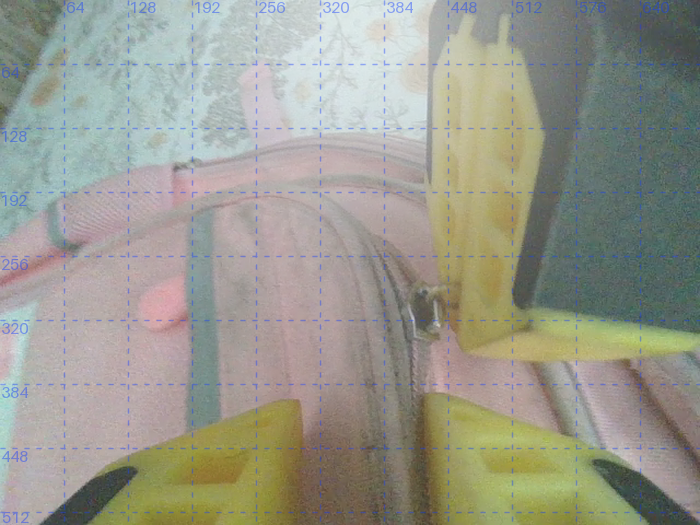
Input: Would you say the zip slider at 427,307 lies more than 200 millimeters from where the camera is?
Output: No.
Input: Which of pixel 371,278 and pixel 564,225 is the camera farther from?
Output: Pixel 371,278.
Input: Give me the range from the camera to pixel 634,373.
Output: ~110 millimeters.
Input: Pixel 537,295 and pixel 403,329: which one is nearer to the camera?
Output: Pixel 537,295.
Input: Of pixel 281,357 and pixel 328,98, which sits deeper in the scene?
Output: Pixel 328,98.
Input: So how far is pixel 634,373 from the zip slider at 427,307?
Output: ~64 millimeters.
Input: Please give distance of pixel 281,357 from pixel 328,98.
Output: ~223 millimeters.
